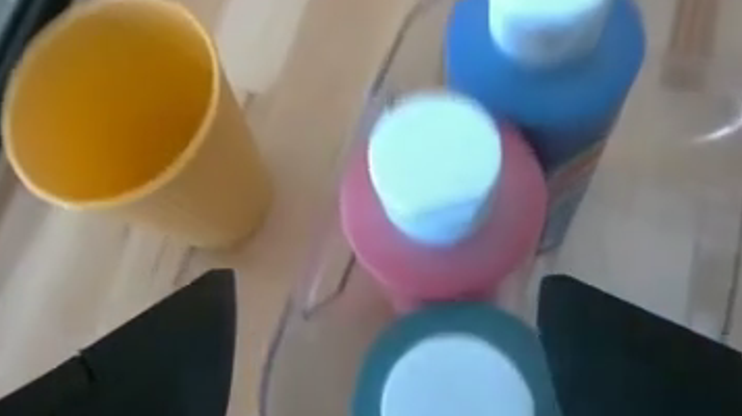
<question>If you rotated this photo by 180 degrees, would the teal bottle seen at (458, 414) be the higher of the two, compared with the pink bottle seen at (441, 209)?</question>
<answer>Yes.</answer>
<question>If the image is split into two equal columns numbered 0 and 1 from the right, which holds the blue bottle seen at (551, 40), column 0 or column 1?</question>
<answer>Column 0.</answer>
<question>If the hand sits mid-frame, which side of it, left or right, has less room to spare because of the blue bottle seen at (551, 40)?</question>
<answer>Right.</answer>
